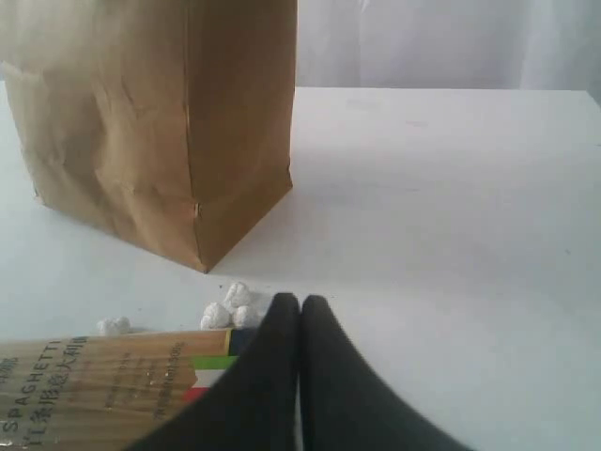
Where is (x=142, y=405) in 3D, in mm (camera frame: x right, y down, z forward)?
(-87, 111, 258)

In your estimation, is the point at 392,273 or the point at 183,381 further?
the point at 392,273

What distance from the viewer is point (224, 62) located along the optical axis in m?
0.331

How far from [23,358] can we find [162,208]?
13.6 centimetres

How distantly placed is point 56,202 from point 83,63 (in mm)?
173

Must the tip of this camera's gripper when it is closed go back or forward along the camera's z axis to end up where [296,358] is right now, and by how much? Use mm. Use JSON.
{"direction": "back", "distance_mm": 27}

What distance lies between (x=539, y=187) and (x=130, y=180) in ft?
1.225

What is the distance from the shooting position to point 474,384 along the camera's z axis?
0.925 feet

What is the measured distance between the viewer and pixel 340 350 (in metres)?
0.088

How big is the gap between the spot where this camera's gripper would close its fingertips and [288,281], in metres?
0.249

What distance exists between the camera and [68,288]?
0.378 m

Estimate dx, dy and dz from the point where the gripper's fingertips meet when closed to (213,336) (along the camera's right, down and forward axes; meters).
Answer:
(-0.055, 0.052, 0.177)

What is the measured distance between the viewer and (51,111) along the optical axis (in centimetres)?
38.6

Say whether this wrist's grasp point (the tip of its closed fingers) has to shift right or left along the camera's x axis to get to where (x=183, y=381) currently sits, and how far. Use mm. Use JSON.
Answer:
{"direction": "left", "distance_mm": 67}

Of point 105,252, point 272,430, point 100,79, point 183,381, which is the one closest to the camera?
point 272,430

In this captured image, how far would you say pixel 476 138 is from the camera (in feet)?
1.781

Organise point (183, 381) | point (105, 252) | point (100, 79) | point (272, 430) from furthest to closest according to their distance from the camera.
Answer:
1. point (105, 252)
2. point (100, 79)
3. point (183, 381)
4. point (272, 430)

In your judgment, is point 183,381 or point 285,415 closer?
point 285,415

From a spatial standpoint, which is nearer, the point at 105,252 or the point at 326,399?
the point at 326,399

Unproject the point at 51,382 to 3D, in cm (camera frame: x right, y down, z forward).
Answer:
(-14.1, 10.1, 26.5)

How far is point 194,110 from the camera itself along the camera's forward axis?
31.8 centimetres

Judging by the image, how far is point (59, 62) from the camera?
35.3 centimetres

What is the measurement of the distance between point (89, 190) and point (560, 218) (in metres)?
0.412

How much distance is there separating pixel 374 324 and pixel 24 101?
0.347 m

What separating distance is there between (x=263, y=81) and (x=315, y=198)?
134 millimetres

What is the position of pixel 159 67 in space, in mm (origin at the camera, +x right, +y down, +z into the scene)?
(-90, -89, 300)

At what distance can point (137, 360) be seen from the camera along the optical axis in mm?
281
